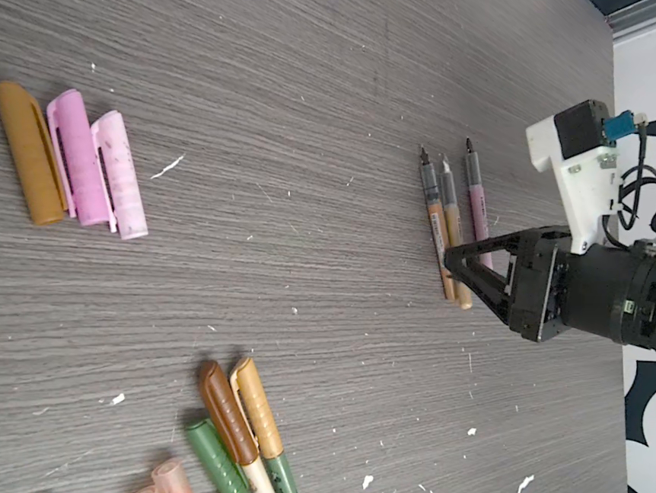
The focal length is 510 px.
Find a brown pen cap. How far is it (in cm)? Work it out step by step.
Location: (216, 389)
Endpoints: (203, 364), (248, 464)
Span in the image = sqrt((248 - 203)**2 + (464 - 364)**2) = 110 px
Real span ~ 6.0 cm
Depth = focal length * real span / span in the image = 510 * 6.0 / 110 = 27.8 cm
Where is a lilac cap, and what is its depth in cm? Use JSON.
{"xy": [109, 135], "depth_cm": 24.9}
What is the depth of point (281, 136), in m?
0.33
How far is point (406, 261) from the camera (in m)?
0.41
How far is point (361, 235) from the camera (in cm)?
37.7
